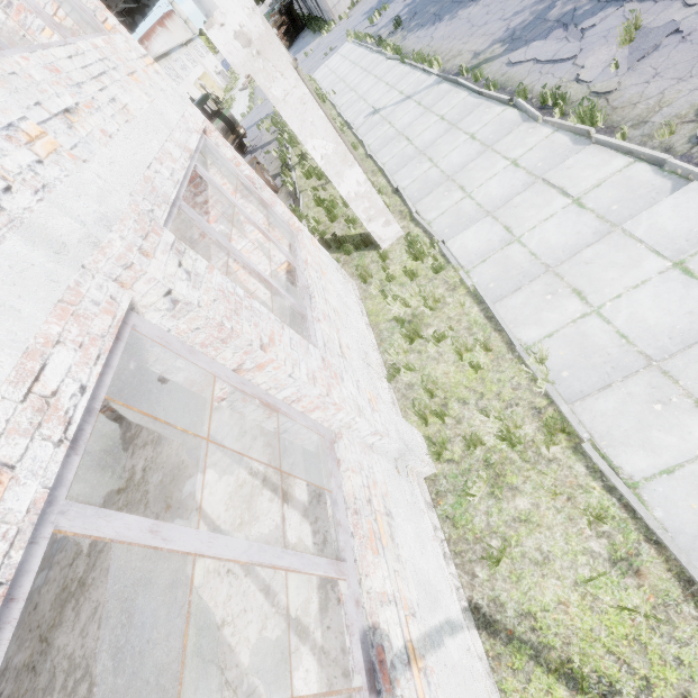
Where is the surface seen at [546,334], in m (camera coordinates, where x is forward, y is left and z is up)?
(4.91, -2.71, 0.20)

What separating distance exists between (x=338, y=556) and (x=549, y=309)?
426 cm

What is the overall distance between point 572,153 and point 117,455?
11048 millimetres

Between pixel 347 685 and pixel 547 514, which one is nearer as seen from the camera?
pixel 347 685

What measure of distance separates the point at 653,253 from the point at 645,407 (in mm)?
2163

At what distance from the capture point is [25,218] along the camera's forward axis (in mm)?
1880

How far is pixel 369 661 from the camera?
7.85 feet

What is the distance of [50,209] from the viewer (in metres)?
1.87

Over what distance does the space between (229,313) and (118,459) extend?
23.9 feet

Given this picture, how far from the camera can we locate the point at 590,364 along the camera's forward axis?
4371 millimetres

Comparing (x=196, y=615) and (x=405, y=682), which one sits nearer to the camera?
(x=405, y=682)

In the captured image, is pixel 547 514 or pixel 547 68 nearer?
pixel 547 514

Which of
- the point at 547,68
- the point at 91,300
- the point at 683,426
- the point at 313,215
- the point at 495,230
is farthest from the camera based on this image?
the point at 313,215

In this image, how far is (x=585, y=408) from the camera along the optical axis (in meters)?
4.16

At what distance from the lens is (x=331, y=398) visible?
3356 mm

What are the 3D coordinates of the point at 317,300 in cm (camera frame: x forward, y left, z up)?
(528, 46, 71)

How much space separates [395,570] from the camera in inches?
119

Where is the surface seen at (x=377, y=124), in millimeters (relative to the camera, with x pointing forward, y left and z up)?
(12638, -992, 7907)

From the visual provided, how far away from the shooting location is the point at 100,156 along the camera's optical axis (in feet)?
9.16

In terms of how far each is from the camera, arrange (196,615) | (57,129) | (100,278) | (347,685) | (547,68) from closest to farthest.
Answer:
1. (100,278)
2. (57,129)
3. (347,685)
4. (196,615)
5. (547,68)

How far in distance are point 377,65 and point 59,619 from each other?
21178 millimetres

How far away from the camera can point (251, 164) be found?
1435 centimetres

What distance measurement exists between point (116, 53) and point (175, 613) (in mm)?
6799
